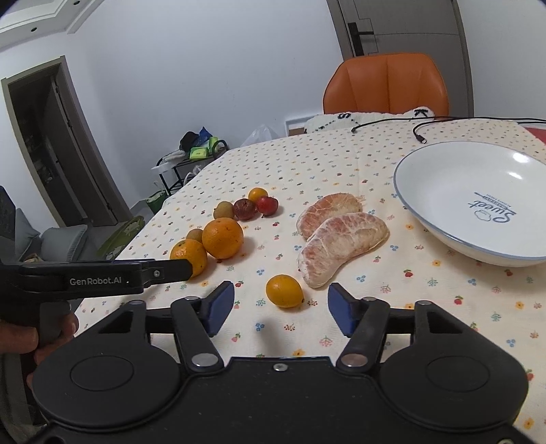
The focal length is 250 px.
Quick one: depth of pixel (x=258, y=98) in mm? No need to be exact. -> 1676 millimeters
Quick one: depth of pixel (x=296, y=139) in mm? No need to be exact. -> 529 millimeters
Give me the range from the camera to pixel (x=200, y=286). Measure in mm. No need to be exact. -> 230 millimeters
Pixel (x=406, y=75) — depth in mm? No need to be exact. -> 703 millimeters
